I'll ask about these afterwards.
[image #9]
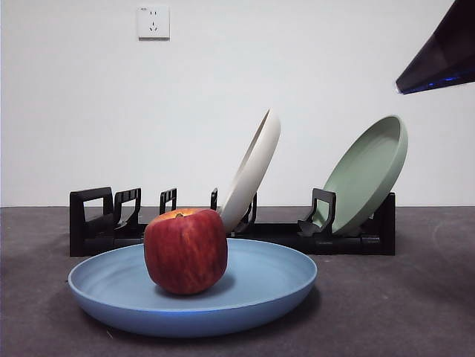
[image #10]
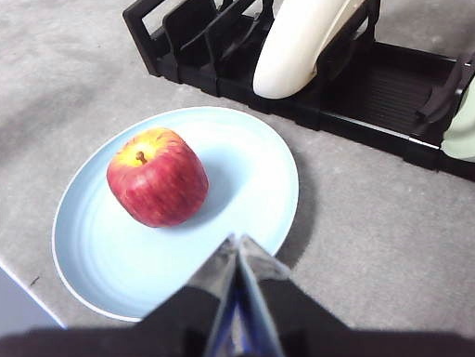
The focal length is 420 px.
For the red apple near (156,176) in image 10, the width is 2.5 in.
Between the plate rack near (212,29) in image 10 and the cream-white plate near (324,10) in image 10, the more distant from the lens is the plate rack.
